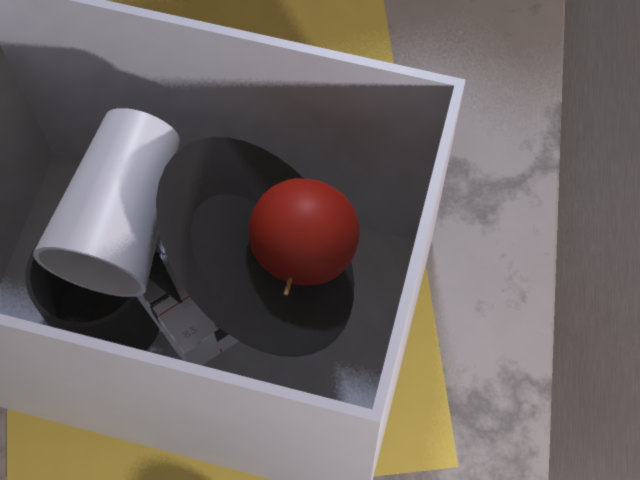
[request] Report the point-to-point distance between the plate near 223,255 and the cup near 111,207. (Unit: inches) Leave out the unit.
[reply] 2.8
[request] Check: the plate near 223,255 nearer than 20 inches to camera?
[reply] no
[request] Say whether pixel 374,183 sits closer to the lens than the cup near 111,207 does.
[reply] no
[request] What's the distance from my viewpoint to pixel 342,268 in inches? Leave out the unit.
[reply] 24.7
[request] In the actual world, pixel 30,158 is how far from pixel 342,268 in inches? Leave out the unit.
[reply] 11.3
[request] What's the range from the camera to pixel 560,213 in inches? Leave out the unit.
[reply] 72.5
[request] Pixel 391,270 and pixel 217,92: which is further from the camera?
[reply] pixel 391,270
